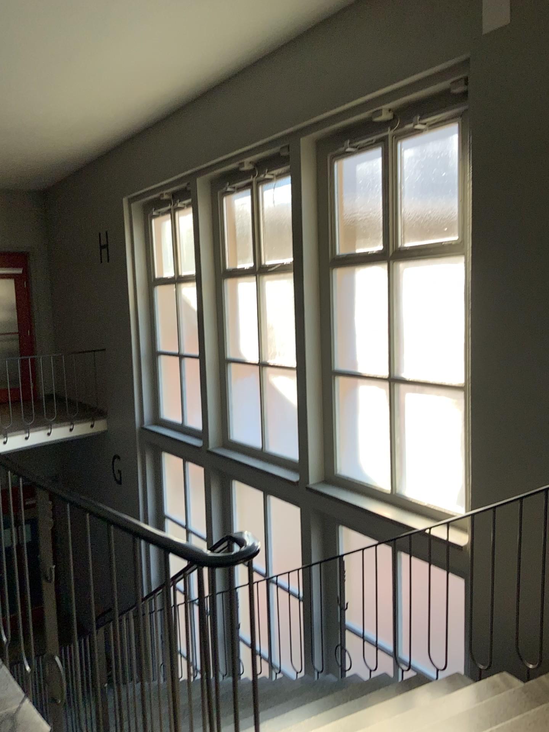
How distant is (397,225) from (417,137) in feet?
1.87

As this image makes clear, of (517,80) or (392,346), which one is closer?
(517,80)

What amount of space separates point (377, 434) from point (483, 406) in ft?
3.87

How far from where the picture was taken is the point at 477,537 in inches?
135

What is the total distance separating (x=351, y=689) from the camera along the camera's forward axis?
3545mm

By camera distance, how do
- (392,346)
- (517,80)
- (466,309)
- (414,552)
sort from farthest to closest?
(392,346)
(414,552)
(466,309)
(517,80)

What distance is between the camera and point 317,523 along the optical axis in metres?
4.94

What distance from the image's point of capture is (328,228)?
4.74 meters

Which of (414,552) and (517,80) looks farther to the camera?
(414,552)

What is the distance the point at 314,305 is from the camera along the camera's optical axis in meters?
4.81

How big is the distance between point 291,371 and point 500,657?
2.50 m

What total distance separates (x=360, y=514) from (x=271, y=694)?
131 cm

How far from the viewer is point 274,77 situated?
15.4 ft

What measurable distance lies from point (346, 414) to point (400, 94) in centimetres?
229

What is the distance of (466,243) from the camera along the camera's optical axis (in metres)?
3.40

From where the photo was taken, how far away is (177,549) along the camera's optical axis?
1.57 metres

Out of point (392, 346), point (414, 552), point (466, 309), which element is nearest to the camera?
point (466, 309)

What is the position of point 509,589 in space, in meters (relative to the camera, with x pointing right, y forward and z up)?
(1.26, 3.31, -1.22)

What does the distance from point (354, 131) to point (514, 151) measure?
4.74ft

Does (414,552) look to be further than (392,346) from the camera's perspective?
No

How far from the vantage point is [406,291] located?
13.7 feet

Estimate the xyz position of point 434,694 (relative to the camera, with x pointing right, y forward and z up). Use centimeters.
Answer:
(77, 295, -160)

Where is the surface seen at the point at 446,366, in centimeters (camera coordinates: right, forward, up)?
(111, 396, -1)
